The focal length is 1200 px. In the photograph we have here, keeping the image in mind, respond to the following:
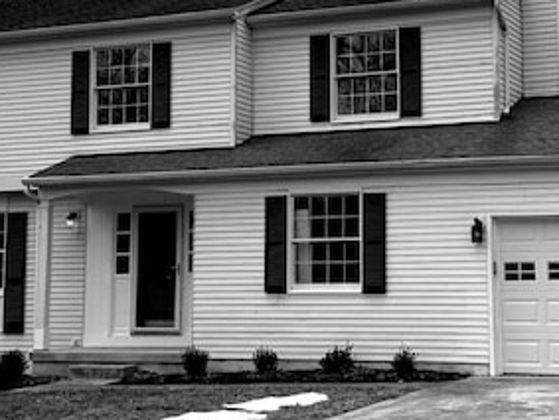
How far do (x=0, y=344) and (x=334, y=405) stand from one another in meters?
7.96

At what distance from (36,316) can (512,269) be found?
24.2 ft

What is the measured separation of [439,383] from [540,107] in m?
4.94

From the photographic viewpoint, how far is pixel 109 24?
1905cm

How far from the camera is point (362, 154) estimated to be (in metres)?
16.4

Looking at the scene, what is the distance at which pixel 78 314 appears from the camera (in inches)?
742

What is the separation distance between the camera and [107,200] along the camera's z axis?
18586 millimetres

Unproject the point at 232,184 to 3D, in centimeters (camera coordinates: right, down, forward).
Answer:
(-67, -37, 1728)

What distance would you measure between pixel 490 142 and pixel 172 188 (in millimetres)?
4720

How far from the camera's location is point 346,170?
16.4 meters

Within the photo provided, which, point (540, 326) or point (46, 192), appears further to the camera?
point (46, 192)

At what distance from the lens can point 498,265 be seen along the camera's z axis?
619 inches

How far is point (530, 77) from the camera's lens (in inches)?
743

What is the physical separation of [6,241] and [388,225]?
6.68 meters

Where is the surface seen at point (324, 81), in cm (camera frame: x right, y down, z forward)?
(69, -196, 1824)

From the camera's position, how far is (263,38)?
18.8 metres

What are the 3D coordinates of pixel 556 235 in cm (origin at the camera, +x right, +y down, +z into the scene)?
(361, 34, 1550)

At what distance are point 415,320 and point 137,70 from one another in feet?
20.9

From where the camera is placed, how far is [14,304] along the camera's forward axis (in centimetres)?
1932

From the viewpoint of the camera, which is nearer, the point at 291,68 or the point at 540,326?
the point at 540,326
